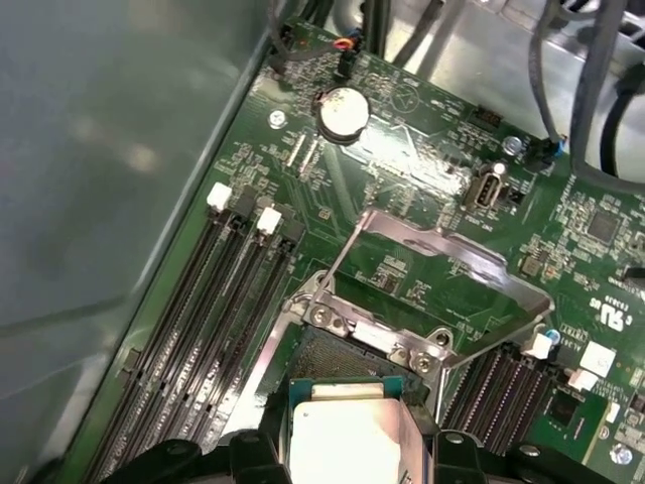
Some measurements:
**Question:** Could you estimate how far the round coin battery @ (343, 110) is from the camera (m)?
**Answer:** 0.162 metres

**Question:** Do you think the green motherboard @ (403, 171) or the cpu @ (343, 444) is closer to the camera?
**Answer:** The cpu

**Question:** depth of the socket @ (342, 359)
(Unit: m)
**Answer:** 0.163 metres

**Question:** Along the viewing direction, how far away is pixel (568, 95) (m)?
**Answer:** 0.187 metres

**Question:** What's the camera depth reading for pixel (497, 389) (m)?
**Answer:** 0.164 metres

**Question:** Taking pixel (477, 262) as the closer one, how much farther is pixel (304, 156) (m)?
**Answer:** 0.055 metres

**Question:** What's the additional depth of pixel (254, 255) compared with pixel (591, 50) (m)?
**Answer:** 0.045 metres

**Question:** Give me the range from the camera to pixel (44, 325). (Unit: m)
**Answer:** 0.106 metres

